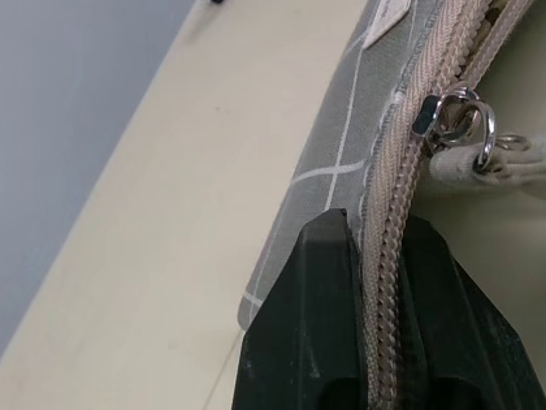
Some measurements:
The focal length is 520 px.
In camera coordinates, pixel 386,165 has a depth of 7.3 centimetres.
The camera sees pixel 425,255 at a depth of 7.1 centimetres.
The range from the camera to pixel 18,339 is 50.6 centimetres.
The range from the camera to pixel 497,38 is 7.8 centimetres.
